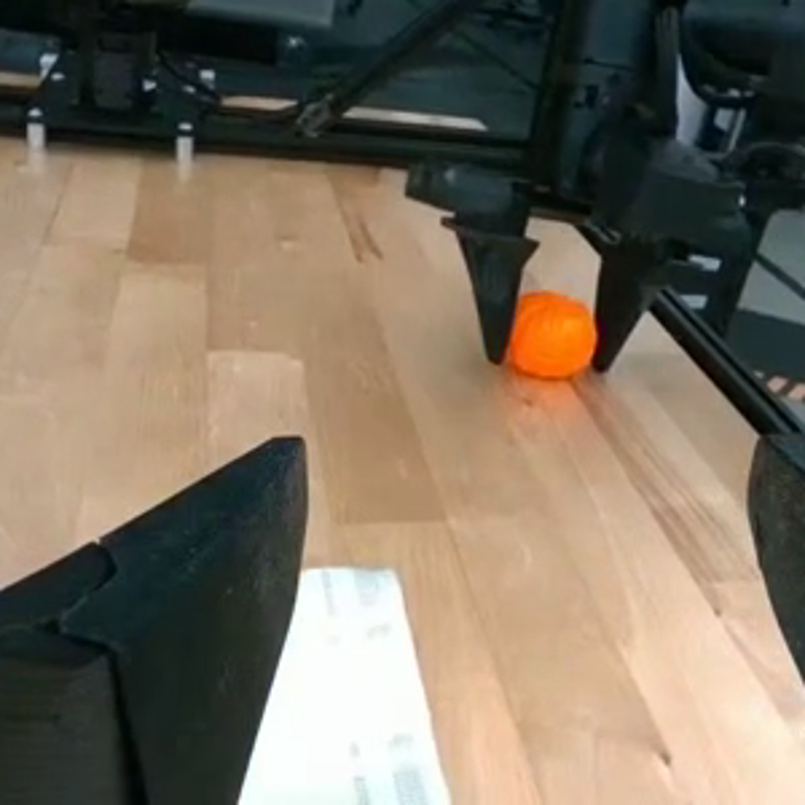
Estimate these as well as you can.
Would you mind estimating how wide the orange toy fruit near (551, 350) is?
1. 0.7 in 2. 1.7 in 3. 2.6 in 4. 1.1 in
2
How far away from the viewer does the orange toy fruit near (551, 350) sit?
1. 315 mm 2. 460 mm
2
